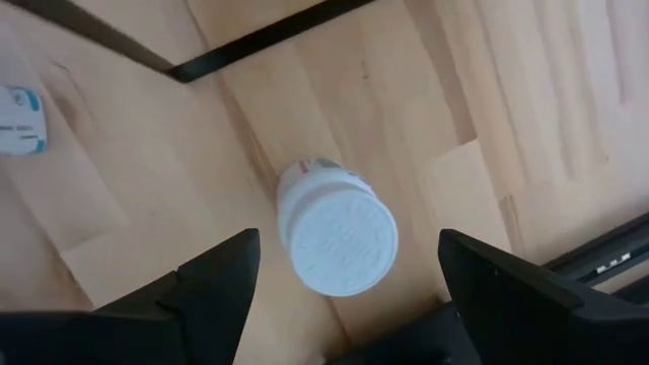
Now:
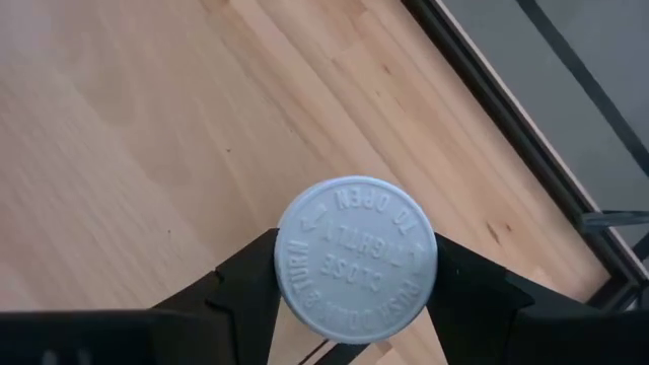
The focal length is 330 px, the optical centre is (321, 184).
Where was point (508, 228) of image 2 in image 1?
out of view
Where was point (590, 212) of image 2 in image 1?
out of view
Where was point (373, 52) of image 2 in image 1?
out of view
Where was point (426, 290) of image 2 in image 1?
on the gripper
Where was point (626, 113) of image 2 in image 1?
out of view
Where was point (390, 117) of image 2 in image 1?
out of view
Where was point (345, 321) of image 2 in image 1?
moved
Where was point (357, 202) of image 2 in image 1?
moved
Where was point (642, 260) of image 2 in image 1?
out of view
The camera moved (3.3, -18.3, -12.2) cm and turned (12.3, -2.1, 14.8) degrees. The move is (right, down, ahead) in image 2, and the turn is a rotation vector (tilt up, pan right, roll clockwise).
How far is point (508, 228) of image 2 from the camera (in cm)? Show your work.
In image 1: out of view, so can't triangulate
Depth ~ 36.0 cm
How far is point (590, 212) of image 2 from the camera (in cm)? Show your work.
In image 1: out of view, so can't triangulate
Depth ~ 35.7 cm
